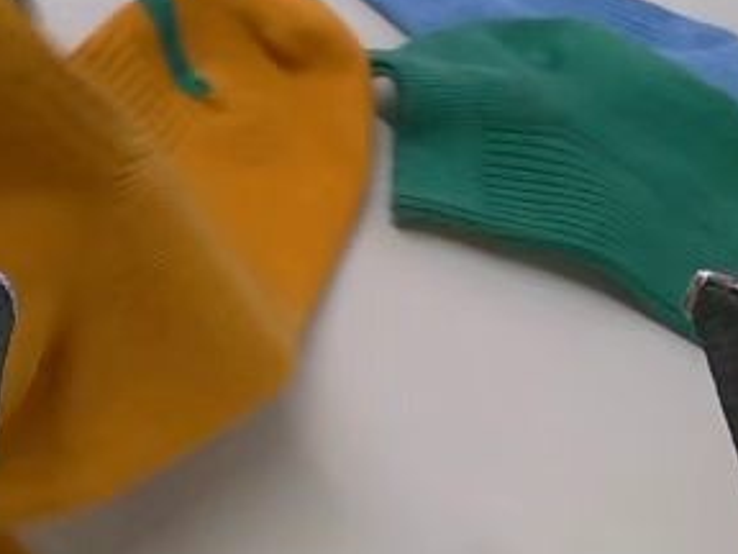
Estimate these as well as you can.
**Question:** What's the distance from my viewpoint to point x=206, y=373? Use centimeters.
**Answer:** It's roughly 15.1 centimetres from the lens.

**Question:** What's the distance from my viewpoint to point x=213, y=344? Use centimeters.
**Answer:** It's roughly 15.0 centimetres from the lens.

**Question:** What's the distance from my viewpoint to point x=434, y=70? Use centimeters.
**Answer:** It's roughly 25.4 centimetres from the lens.

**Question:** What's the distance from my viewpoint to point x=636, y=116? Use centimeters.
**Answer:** It's roughly 26.9 centimetres from the lens.

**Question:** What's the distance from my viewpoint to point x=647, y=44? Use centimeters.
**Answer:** It's roughly 30.8 centimetres from the lens.

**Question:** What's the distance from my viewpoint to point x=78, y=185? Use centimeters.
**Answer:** It's roughly 13.1 centimetres from the lens.

